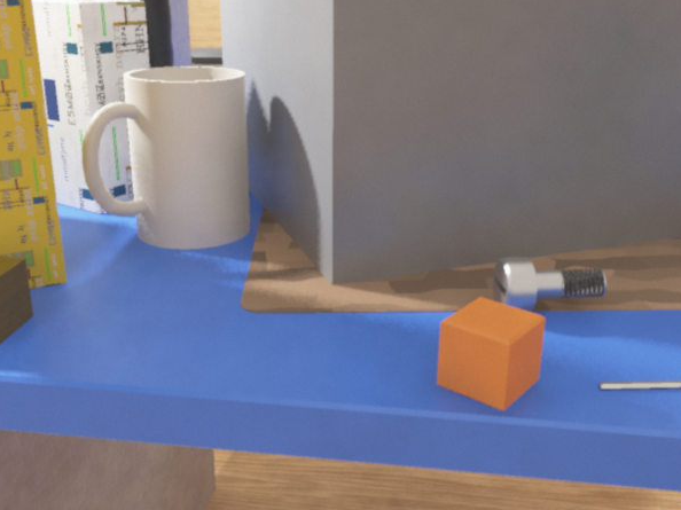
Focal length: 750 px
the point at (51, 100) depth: 55.5 cm.
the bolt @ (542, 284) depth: 39.6 cm.
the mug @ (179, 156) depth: 47.4 cm.
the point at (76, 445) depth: 103.4 cm.
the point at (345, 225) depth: 43.0 cm.
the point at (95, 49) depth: 52.9 cm.
